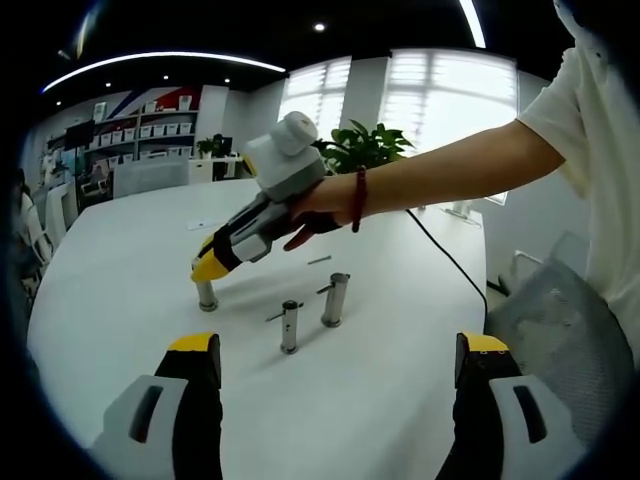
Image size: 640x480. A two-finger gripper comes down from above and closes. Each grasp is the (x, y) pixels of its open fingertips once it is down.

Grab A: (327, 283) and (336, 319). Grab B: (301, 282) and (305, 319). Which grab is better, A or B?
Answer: A

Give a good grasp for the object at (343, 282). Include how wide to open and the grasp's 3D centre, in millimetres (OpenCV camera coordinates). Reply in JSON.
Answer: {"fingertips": [[325, 283], [343, 319]], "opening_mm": 64, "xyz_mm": [-1, 62, 232]}

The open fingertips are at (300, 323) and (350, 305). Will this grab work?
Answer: No

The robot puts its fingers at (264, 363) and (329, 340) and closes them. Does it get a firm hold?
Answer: No

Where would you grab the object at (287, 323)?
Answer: [[252, 339], [314, 321]]

